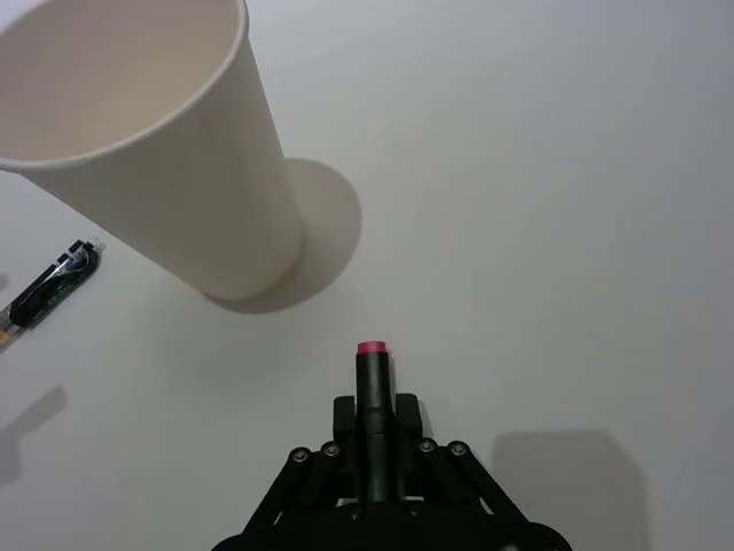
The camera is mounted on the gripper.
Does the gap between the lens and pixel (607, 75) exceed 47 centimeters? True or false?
False.
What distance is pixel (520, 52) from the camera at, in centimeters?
Depth: 26.2 centimeters.
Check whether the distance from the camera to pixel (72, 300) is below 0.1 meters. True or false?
False.
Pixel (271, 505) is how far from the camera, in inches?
About 4.9 inches from the camera.
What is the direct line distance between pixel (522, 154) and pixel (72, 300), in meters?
Somewhere around 0.242 meters.
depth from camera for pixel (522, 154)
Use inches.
Around 9.0 inches.
